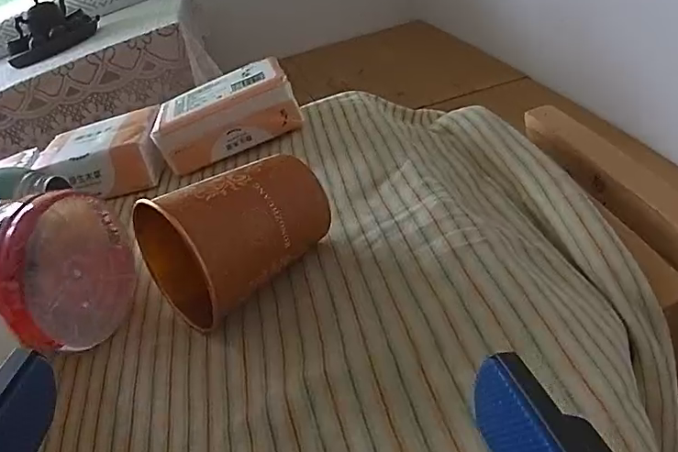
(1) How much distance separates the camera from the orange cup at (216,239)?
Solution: Estimated at 253 mm.
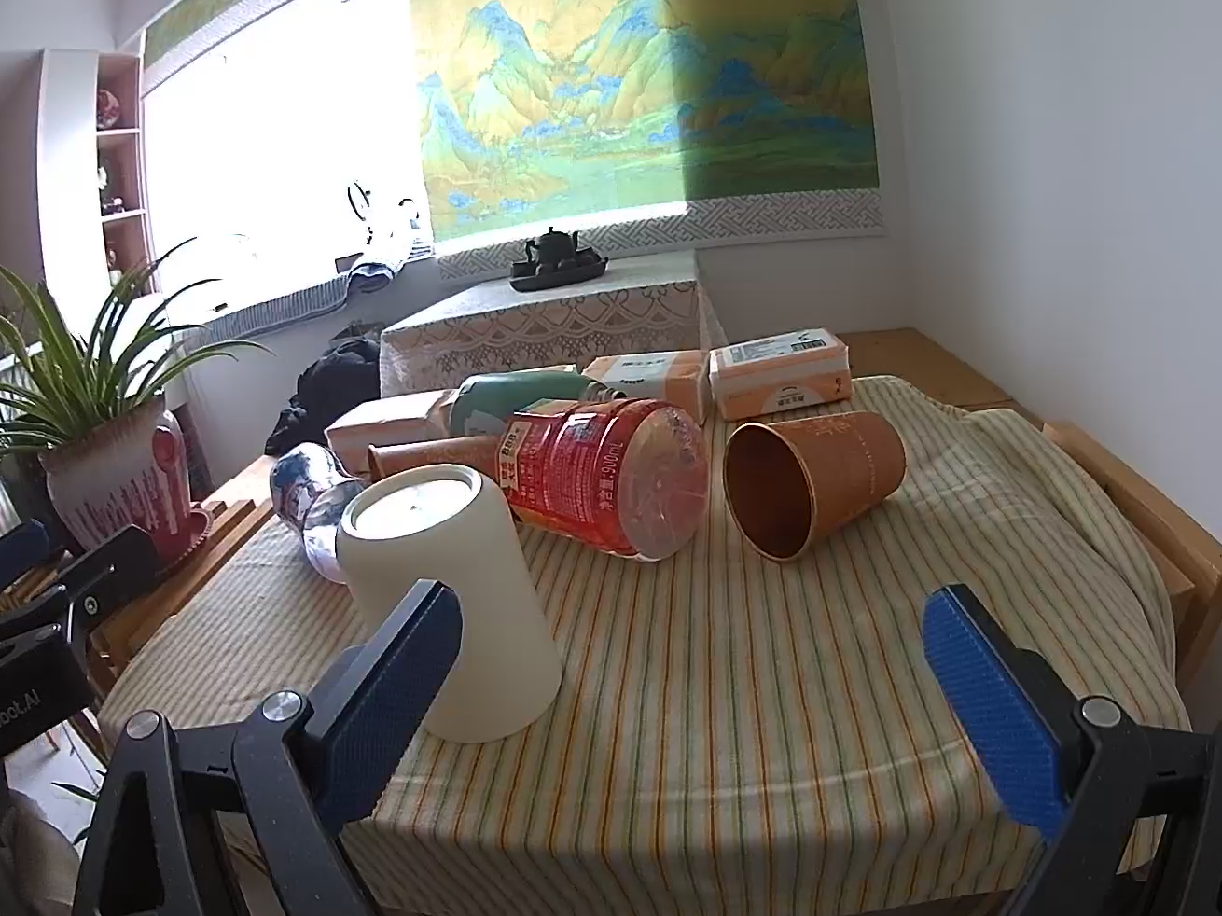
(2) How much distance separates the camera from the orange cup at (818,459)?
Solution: Estimated at 269 mm.
